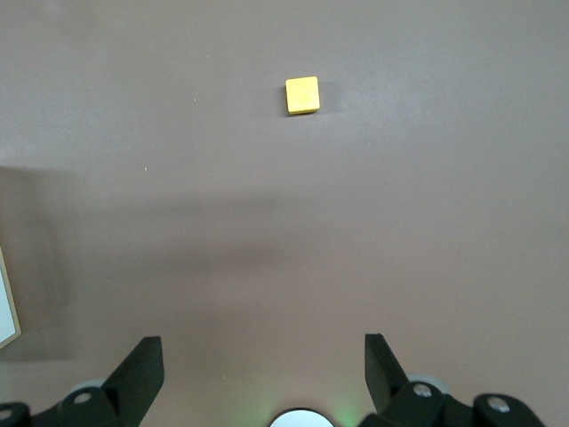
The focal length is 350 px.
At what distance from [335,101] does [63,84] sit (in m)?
0.48

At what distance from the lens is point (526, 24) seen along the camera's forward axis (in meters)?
0.55

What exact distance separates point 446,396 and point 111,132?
66.0cm

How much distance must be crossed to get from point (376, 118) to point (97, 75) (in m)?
0.49

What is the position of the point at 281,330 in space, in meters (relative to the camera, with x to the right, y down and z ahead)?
(-0.011, 0.228, 0.678)

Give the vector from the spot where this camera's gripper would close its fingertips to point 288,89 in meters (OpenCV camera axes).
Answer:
(0.014, -0.259, 0.383)

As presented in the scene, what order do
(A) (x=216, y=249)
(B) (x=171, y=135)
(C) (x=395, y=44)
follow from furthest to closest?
(A) (x=216, y=249), (B) (x=171, y=135), (C) (x=395, y=44)

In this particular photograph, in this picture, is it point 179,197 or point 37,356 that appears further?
point 37,356

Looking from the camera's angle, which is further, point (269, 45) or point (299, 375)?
point (299, 375)

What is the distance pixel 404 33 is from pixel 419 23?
0.03 meters

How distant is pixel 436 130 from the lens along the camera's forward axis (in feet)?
1.92

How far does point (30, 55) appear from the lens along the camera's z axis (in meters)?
0.59

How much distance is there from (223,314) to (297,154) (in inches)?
13.46

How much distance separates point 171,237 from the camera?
2.131ft

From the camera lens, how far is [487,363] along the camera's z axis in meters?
0.67

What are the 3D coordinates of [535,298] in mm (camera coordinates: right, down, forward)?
(466, 157, 638)

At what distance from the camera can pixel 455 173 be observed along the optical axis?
60.0 centimetres

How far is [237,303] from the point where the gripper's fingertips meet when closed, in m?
0.53

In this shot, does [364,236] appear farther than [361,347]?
No

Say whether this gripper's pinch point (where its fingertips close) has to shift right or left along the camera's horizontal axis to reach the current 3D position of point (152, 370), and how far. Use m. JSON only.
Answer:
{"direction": "left", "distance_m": 0.044}

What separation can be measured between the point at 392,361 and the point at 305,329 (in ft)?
1.89

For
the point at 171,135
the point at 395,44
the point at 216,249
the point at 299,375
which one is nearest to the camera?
the point at 395,44

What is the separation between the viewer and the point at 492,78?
56.5cm

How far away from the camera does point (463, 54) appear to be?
560 millimetres

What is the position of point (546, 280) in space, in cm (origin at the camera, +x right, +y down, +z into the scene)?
(48.1, 12.2, 63.1)

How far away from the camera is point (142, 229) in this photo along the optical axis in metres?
0.65

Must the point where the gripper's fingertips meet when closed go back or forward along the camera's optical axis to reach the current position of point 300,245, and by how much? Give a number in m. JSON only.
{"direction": "forward", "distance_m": 0.477}
